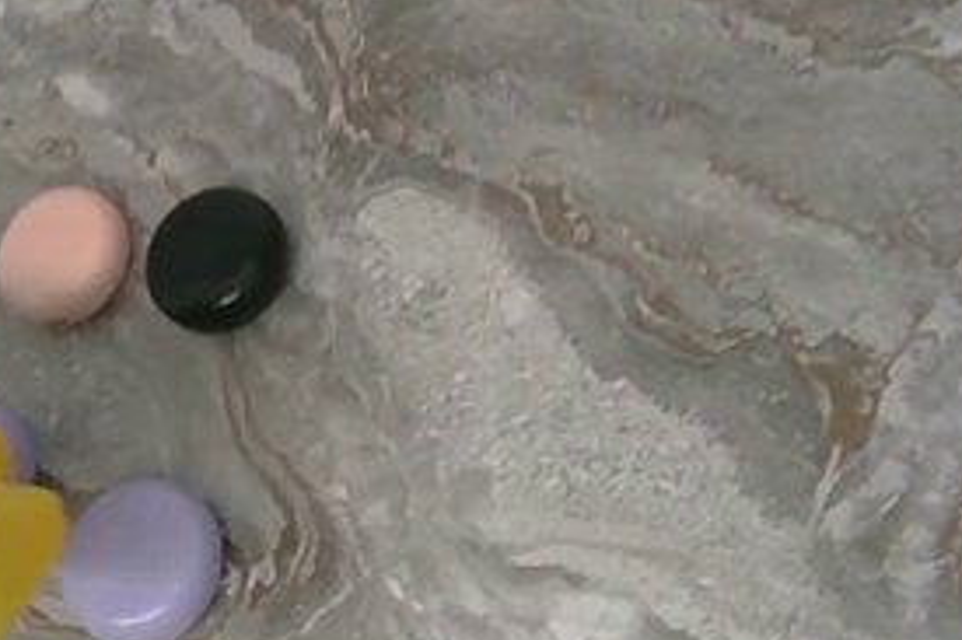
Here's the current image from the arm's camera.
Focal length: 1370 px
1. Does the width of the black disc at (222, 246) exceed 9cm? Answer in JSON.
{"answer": false}
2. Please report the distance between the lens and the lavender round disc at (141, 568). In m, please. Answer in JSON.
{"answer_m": 0.401}
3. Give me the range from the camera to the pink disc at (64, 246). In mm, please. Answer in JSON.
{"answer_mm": 466}
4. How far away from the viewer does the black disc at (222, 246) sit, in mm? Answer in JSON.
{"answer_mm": 436}
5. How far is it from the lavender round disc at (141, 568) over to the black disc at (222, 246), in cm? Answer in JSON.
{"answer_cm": 10.2}
